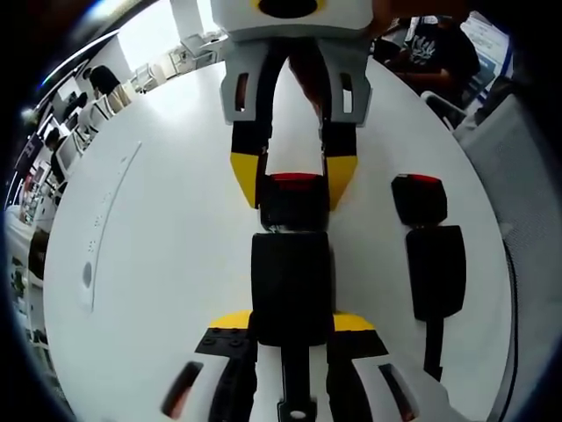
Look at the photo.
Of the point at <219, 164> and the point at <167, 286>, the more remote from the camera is the point at <219, 164>.
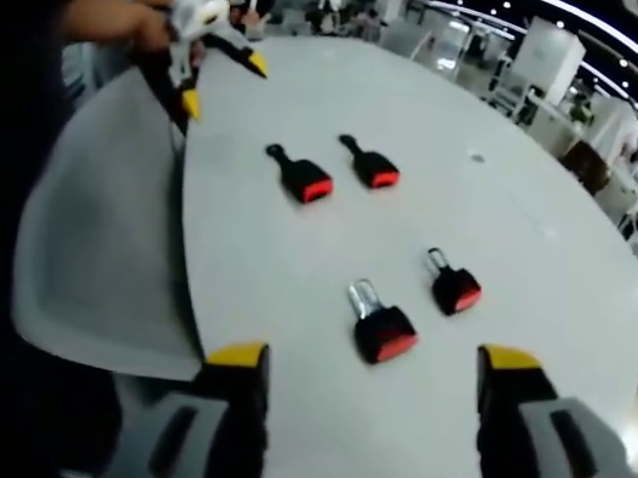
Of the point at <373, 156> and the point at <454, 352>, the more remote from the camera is the point at <373, 156>.
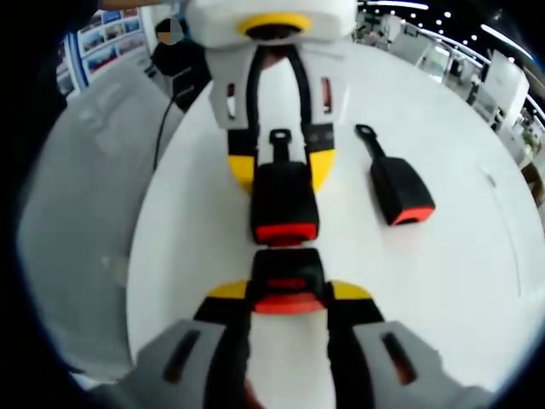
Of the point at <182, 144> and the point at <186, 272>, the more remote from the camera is the point at <182, 144>.
